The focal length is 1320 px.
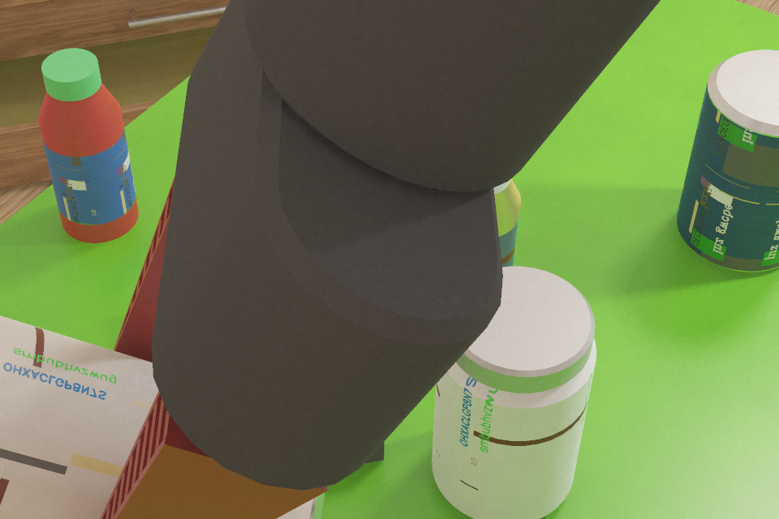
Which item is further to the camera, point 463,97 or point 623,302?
point 623,302

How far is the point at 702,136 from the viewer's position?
28.76 inches

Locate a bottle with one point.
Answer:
(86,149)

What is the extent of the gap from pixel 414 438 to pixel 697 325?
0.178 m

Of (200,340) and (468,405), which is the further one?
(468,405)

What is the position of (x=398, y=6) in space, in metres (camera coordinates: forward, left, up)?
(0.238, -0.002, 0.045)

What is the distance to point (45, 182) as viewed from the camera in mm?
1774

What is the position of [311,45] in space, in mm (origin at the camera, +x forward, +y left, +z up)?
(252, 15, 41)

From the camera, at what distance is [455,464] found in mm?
623

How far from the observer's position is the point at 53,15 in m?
1.736

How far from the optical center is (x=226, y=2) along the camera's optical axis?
1.801 m

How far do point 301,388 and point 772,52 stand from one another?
0.552 m

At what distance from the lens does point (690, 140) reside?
850mm

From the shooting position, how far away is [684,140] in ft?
2.789

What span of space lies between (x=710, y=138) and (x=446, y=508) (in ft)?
0.817

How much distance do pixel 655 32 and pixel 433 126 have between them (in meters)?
0.714

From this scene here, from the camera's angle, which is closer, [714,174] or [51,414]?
[51,414]

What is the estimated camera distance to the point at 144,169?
2.706 ft
